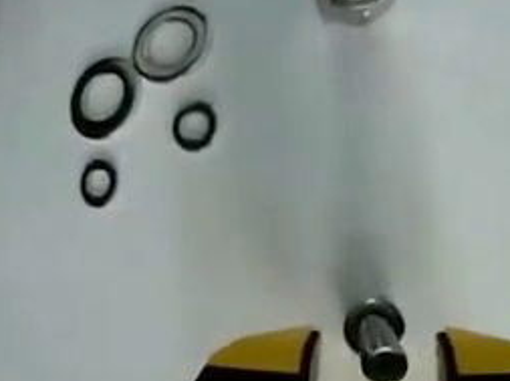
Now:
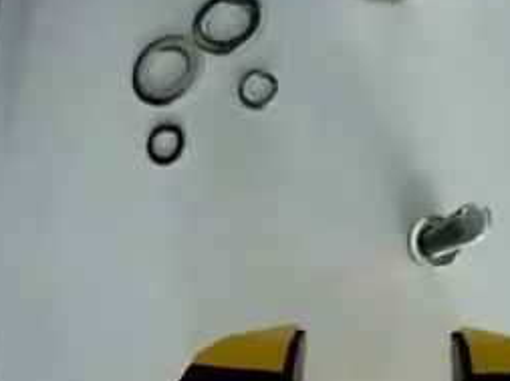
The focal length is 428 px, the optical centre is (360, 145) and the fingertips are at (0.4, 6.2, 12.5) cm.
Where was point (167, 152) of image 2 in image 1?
[99, 192]
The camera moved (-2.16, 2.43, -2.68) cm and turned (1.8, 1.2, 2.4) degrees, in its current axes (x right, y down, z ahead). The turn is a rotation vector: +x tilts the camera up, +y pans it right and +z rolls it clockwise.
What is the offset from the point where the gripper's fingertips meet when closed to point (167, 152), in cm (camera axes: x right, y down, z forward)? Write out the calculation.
In image 1: (99, 192)
Lens distortion: too large to triangulate
Estimated depth ≈ 16.9 cm
Right of the camera ≈ -8.2 cm
Down from the camera ≈ 0.3 cm
From the fingertips = (right, down, depth) − fingertips = (-8.2, 0.3, 16.9) − (0.4, 6.2, 12.5) = (-8.6, -5.9, 4.4) cm
Between the fingers? no
